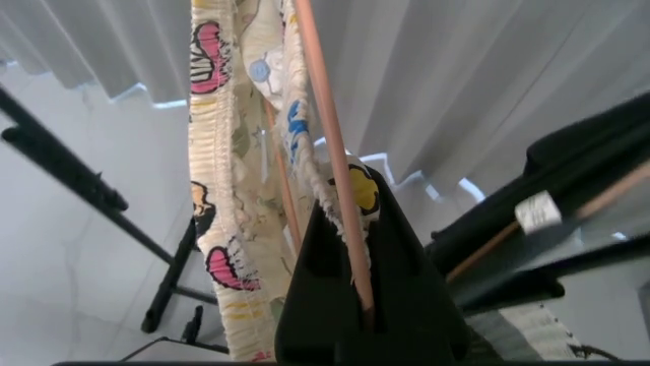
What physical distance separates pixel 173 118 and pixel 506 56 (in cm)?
116.4

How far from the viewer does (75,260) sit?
1032 mm

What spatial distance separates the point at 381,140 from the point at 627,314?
1.145m

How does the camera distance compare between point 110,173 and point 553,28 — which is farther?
point 110,173

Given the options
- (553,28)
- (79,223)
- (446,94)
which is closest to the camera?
(553,28)

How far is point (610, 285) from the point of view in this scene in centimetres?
124.2

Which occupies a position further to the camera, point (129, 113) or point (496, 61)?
point (129, 113)

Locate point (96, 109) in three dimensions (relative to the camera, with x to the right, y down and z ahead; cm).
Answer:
(-88.9, -29.3, 127.9)

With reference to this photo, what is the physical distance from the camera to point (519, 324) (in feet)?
2.723

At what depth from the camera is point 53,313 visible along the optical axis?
0.958m

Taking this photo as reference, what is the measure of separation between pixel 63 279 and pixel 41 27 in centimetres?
82.8

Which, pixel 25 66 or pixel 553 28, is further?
pixel 25 66

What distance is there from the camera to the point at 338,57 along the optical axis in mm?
903

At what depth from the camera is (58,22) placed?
1.005 meters

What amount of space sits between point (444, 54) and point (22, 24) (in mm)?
1324

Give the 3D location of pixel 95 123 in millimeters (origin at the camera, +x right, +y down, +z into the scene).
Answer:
(-874, -232, 1253)

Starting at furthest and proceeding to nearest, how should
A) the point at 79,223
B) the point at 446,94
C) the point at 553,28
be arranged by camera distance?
the point at 79,223
the point at 446,94
the point at 553,28

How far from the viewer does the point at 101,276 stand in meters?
1.022

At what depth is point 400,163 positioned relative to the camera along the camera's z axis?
1211 mm

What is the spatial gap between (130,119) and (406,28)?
1.089 metres

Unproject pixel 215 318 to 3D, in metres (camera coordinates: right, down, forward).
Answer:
(-0.325, 0.418, 1.002)

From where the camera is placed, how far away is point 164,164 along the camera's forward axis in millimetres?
1216

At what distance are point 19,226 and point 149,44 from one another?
73.3 cm
